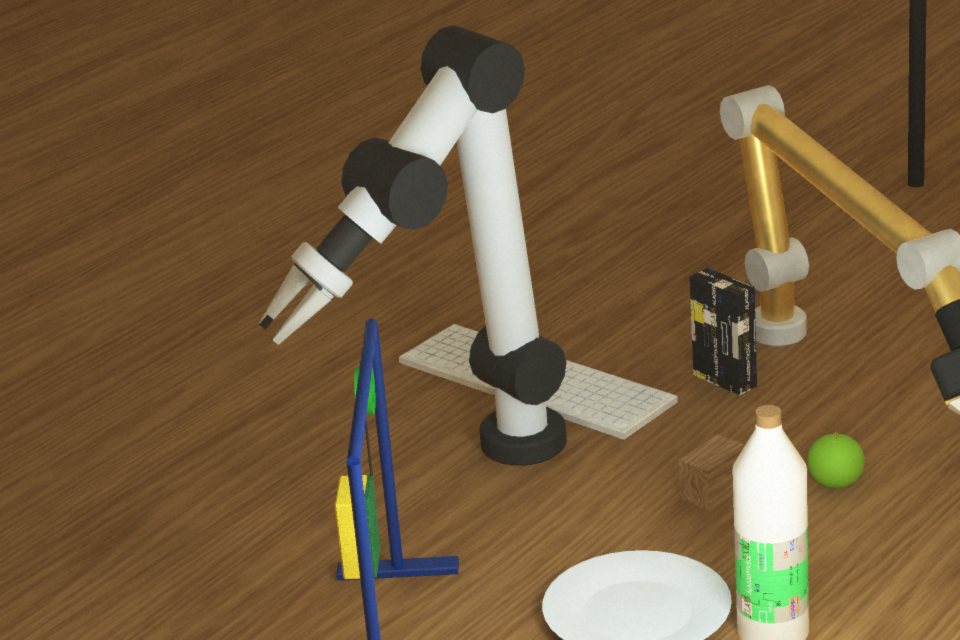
### Does the block near column 709, row 472 sit beyond the 170 centimetres mark from the camera?
[A] No
[B] Yes
[B]

### Would the plate near column 637, row 598 be more than 100 centimetres from the camera in this shot?
[A] Yes
[B] No
[A]

### What distance separates the box near column 723, row 331 from the camera?
[A] 340 centimetres
[B] 572 centimetres
[A]

### What's the camera's distance to point column 766, row 590?
[A] 129 centimetres
[B] 281 centimetres
[B]

### The plate near column 637, row 598 is how far from the box near column 723, row 331?
[A] 224 centimetres
[B] 57 centimetres
[C] 445 centimetres
[D] 113 centimetres
[B]

### Distance of point column 784, row 157 relative to the bottle near column 771, row 534?
[A] 19 centimetres
[B] 79 centimetres
[C] 160 centimetres
[D] 39 centimetres
[B]

